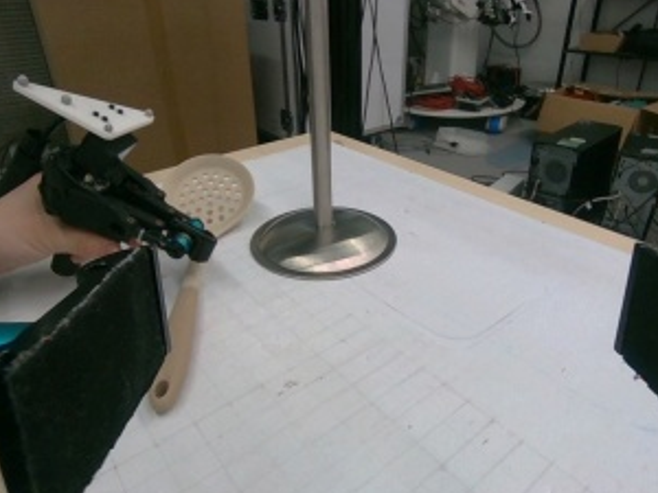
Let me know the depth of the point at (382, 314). About 1.2 feet.
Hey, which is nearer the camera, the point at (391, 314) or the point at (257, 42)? Looks like the point at (391, 314).
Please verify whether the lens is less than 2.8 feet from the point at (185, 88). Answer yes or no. No.
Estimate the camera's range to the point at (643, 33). It's 9.0 feet away.
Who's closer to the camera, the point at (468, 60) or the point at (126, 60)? That's the point at (126, 60).
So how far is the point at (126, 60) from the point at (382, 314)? About 5.8 feet.
